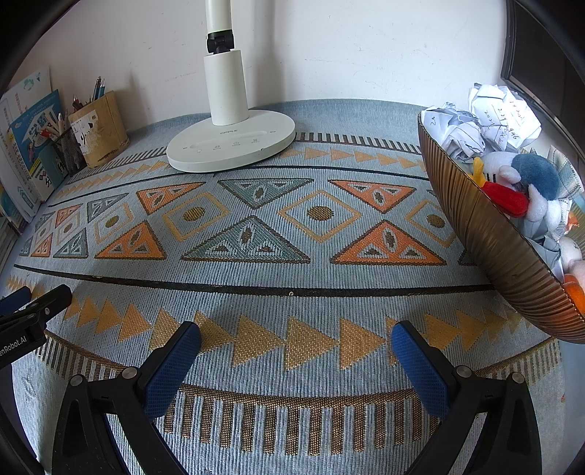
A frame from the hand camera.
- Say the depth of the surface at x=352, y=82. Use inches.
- 10.0 in
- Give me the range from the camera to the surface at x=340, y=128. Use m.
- 0.265 m
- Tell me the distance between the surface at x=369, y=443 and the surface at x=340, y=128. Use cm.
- 32.6 cm
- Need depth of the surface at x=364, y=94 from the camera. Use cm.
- 26.9 cm
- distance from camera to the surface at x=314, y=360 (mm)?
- 105 mm
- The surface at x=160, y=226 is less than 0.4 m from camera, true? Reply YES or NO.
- YES
